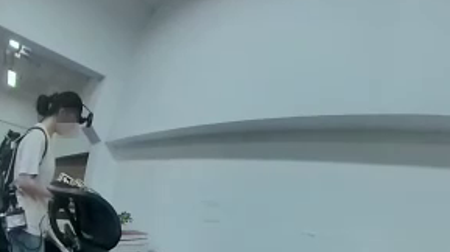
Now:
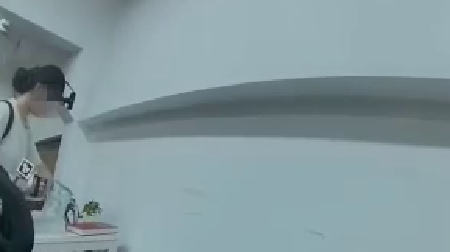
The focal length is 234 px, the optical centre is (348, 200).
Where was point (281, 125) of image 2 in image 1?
[280, 149]
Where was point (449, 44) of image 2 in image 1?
[404, 82]
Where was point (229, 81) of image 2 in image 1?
[238, 117]
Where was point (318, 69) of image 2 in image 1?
[305, 108]
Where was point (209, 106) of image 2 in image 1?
[222, 133]
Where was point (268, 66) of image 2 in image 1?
[267, 105]
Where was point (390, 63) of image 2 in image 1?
[357, 101]
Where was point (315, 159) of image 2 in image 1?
[306, 176]
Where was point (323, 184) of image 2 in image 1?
[313, 195]
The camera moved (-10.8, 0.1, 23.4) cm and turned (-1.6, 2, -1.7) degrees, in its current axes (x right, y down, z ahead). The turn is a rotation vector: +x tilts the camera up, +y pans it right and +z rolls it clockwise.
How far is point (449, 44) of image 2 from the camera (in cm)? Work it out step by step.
Same point in image 1: (404, 82)
Lens distortion: too large to triangulate
Depth ≈ 61.9 cm
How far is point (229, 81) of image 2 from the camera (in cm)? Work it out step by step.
Same point in image 1: (238, 117)
Lens distortion: too large to triangulate
Depth ≈ 77.9 cm
